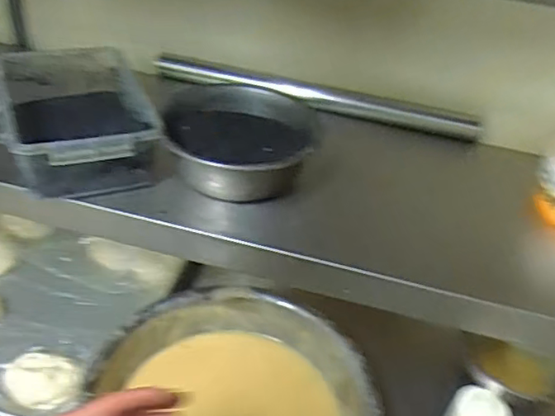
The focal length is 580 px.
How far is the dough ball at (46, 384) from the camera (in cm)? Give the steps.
Endpoints: (0, 379), (83, 379)
Real span ≈ 10.3 cm
Span in pixels = 83 - 0 = 83 px
Depth = focal length · real span / span in pixels = 580 · 10.3 / 83 = 72.0 cm
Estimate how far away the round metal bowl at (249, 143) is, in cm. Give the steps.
Endpoints: (163, 139), (318, 139)
Real span ≈ 16.6 cm
Span in pixels = 318 - 163 = 155 px
Depth = focal length · real span / span in pixels = 580 · 16.6 / 155 = 62.1 cm
